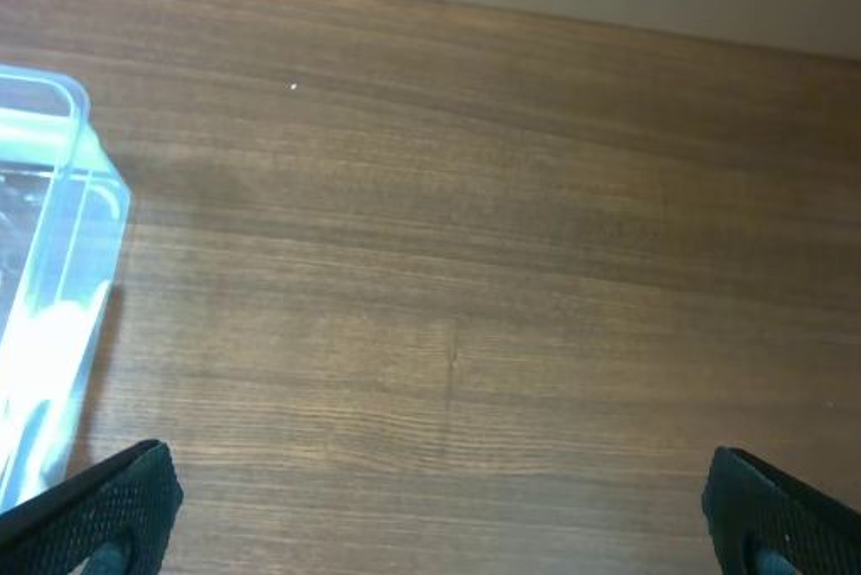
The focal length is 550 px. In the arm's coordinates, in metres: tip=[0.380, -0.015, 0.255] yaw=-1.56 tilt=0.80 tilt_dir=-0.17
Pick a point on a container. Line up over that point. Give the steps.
Container: pixel (16, 189)
Spot straight below the gripper: (362, 473)
Gap right in the picture ≈ -0.241 m
Gap up in the picture ≈ 0.177 m
Picture right, in the arm's axes = (cos(yaw), sin(yaw)) = (cos(-1.56), sin(-1.56)) = (0.011, -1.000)
Picture up, in the arm's axes = (-sin(yaw), cos(yaw)) = (1.000, 0.011)
Move = gap right · picture right + gap up · picture up = -0.241 · (0.011, -1.000) + 0.177 · (1.000, 0.011) = (0.174, 0.243) m
Target = tip + move = (0.380, -0.015) + (0.174, 0.243) = (0.554, 0.228) m
Distance to move = √(0.174² + 0.243²) = 0.299 m
Already lined up (within 0.02 m)? 0.299 ≥ 0.02, so no
